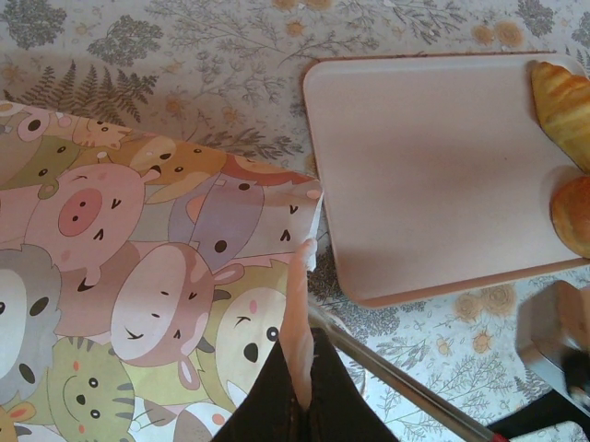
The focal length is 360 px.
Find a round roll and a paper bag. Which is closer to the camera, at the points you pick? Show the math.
Round roll: at (573, 216), depth ≈ 39.1 cm
Paper bag: at (138, 276), depth ≈ 17.3 cm
Depths: 17.3 < 39.1
Closer: paper bag
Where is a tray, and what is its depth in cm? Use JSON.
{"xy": [433, 166], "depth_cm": 40.4}
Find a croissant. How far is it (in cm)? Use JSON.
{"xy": [560, 92], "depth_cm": 41.6}
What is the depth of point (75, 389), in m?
0.161
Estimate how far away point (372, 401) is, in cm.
34.3
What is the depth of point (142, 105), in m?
0.359
